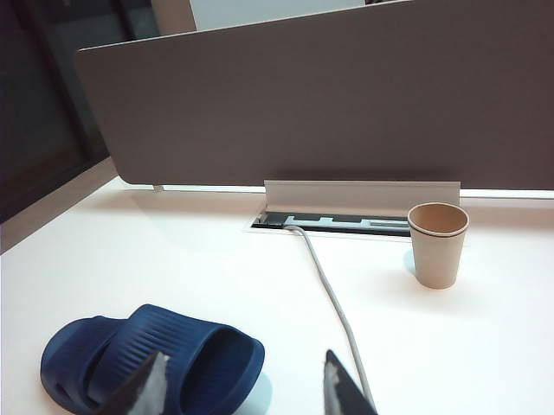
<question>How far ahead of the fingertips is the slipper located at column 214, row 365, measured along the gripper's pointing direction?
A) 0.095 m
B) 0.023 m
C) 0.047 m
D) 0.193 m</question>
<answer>D)</answer>
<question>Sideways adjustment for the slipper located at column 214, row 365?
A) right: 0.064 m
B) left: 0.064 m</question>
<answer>B)</answer>
